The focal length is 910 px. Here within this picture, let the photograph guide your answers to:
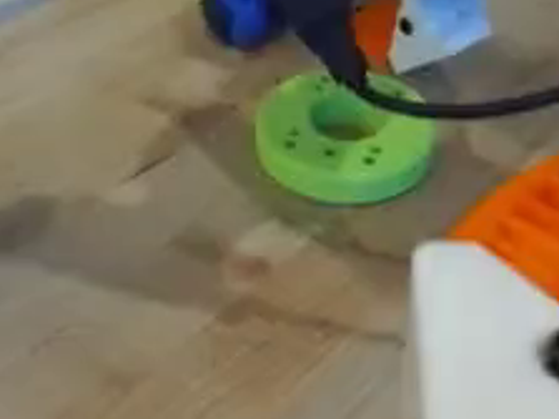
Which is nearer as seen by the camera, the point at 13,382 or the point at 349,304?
the point at 13,382

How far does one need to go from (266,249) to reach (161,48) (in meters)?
0.171

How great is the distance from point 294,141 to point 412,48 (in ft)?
0.305

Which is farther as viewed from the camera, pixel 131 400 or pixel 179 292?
pixel 179 292

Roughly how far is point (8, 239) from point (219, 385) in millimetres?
122

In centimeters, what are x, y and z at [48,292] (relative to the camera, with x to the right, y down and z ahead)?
(-9.3, 3.3, 38.7)

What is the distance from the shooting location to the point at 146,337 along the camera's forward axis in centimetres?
36.8

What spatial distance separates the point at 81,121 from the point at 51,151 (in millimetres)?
27

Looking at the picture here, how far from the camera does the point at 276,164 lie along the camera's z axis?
0.426 m

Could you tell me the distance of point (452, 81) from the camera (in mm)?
500

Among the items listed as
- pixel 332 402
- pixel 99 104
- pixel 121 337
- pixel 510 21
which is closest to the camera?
pixel 332 402

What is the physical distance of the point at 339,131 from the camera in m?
0.458

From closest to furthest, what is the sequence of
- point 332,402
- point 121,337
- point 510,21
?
point 332,402 → point 121,337 → point 510,21

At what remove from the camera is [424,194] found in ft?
1.411

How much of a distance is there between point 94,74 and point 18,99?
41mm

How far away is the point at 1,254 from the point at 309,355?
0.461 feet

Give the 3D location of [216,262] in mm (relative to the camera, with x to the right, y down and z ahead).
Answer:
(-26, 22, 398)

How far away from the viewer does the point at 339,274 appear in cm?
39.2

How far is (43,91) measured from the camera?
48.9 cm

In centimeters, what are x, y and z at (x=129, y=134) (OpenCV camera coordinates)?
(-7.4, -3.8, 46.4)

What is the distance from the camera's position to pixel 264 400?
1.138 feet

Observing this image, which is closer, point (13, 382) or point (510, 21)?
point (13, 382)

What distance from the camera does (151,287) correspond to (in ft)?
1.274
